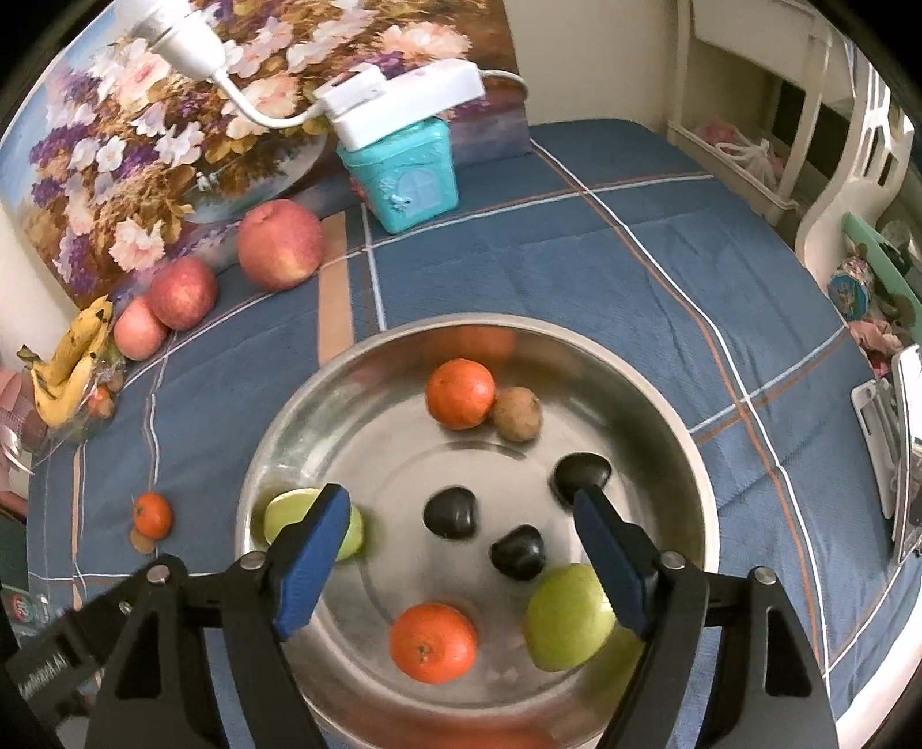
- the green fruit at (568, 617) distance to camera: 11.5 cm.
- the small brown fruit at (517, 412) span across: 2.4 cm.
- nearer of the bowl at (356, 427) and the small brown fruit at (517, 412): The small brown fruit.
